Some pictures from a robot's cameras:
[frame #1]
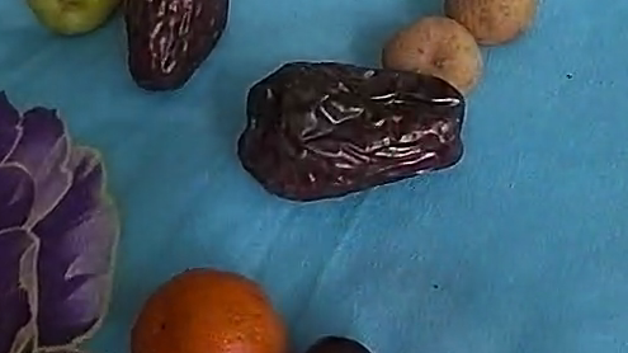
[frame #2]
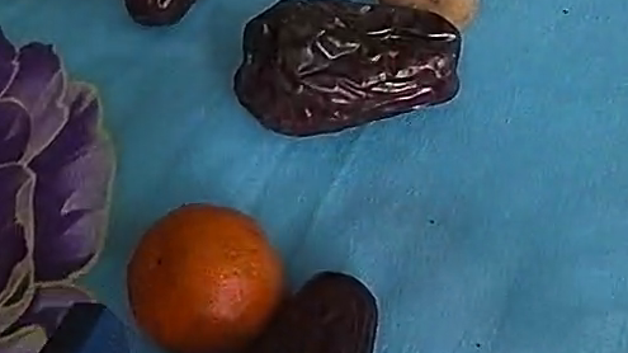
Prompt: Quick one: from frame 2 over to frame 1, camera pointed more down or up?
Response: up

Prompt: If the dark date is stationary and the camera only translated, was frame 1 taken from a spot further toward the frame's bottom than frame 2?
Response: no

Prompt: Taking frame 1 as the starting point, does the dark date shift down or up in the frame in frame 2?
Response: up

